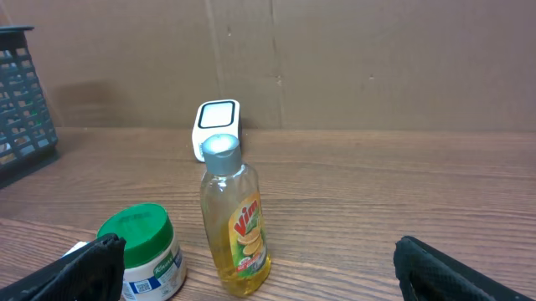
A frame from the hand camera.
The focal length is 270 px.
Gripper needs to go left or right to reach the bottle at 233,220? left
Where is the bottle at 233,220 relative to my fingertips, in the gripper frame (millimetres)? 28 to the left; 80 down; 113 forward
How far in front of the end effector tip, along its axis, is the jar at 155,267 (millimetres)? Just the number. 111
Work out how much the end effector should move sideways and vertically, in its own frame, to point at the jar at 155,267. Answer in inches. 4.1 to the left; 5.3 down
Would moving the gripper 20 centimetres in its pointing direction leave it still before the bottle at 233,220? No.
